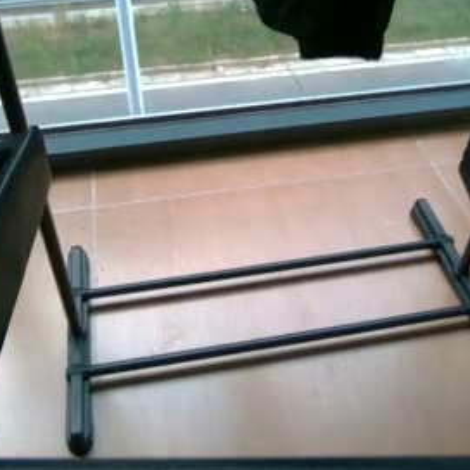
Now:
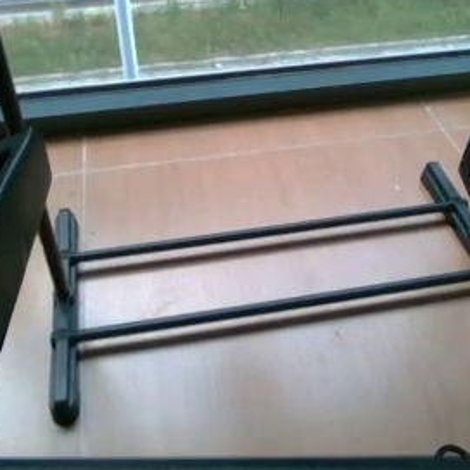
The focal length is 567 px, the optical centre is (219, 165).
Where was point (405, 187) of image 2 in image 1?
[395, 223]
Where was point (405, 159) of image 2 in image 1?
[396, 195]
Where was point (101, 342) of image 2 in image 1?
[112, 376]
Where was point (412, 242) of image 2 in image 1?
[401, 278]
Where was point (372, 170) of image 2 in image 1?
[363, 204]
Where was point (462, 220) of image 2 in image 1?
[447, 257]
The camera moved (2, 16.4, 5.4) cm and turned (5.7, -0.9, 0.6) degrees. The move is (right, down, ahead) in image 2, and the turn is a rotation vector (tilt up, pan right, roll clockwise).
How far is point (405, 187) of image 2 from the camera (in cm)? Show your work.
In image 1: (395, 223)
Lens distortion: small
Corrected for the turn = (395, 223) rotated by (-5.7, 0.9, -0.6) degrees = (408, 279)
Parallax in y = 279 - 187 = 92 px
Pixels from centre = 279 - 165 = 114 px
Depth = (focal length * move down - pixels from centre * move ahead) / parallax = (567 * 16.4 - 114 * 5.4) / 92 = (9298.8 - 615.6) / 92 = 8683.2 / 92 = 94.4 cm
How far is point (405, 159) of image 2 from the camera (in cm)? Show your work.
In image 1: (396, 195)
Lens distortion: small
Corrected for the turn = (396, 195) rotated by (-5.7, 0.9, -0.6) degrees = (408, 250)
Parallax in y = 250 - 159 = 91 px
Pixels from centre = 250 - 165 = 85 px
Depth = (focal length * move down - pixels from centre * move ahead) / parallax = (567 * 16.4 - 85 * 5.4) / 91 = (9298.8 - 459) / 91 = 8839.8 / 91 = 97.1 cm
